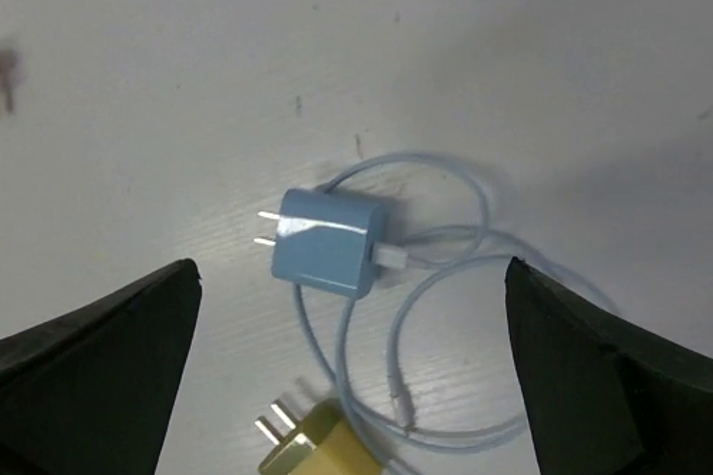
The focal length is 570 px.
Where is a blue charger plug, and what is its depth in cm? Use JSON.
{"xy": [327, 232], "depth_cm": 24.1}
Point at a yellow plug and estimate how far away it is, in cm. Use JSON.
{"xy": [321, 468], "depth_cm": 25.4}
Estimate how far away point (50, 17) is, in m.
0.31
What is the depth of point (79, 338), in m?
0.09
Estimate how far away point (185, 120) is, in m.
0.29
